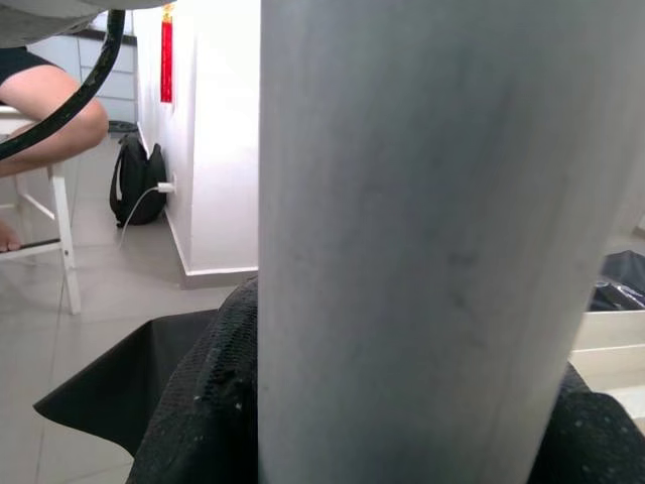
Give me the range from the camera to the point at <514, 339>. I'd say 52 mm.
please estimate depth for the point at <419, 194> 45 mm.
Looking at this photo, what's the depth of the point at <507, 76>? It's about 41 mm away.
